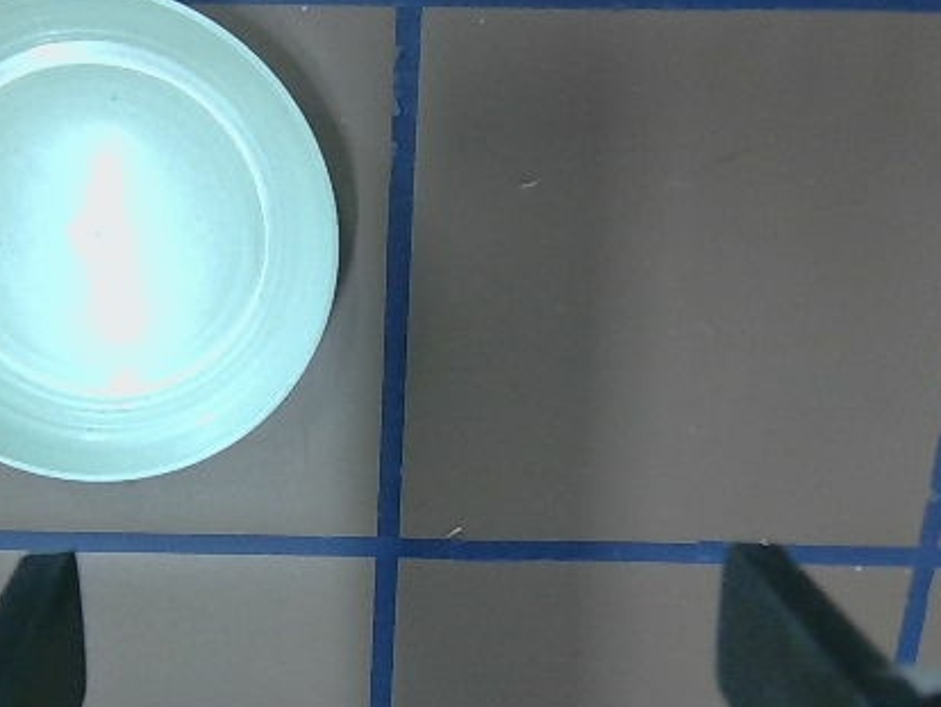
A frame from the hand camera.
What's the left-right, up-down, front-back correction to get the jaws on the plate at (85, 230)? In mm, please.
114 mm left, 15 mm up and 277 mm forward

